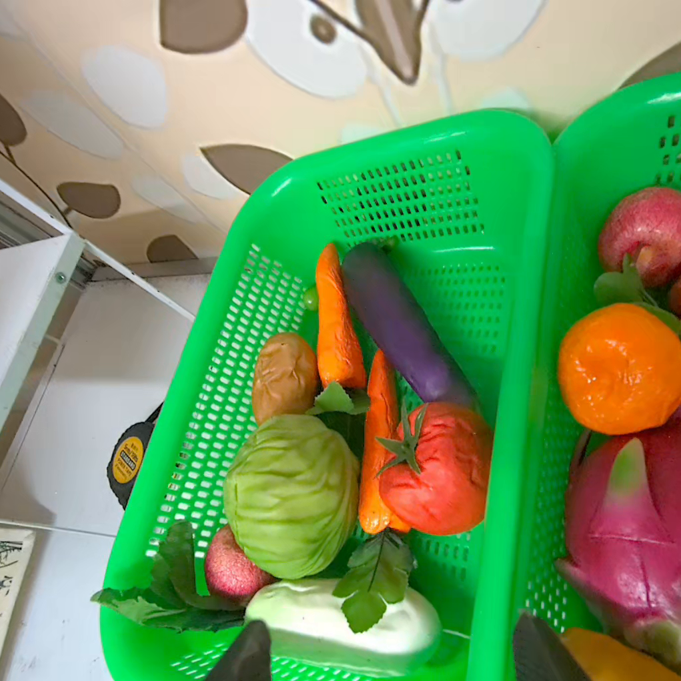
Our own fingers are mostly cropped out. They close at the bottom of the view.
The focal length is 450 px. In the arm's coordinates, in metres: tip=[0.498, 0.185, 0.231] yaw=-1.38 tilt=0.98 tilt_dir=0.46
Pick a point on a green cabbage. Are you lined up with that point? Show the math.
Green cabbage: at (292, 495)
Where the gripper would land if lowered straight down: (489, 635)
Offset right in the picture: about -0.112 m
Offset up in the picture: about 0.068 m
Picture right, in the arm's axes = (cos(yaw), sin(yaw)) = (cos(-1.38), sin(-1.38)) = (0.190, -0.982)
Picture up, in the arm's axes = (-sin(yaw), cos(yaw)) = (0.982, 0.190)
Move = offset right * picture right + offset up * picture up = -0.112 * (0.190, -0.982) + 0.068 * (0.982, 0.190) = (0.045, 0.123) m
Target = tip + move = (0.498, 0.185) + (0.045, 0.123) = (0.543, 0.308) m
Length of the move = sqrt(0.045^2 + 0.123^2) = 0.131 m
Lined up (within 0.02 m)? 0.131 >= 0.02, so no
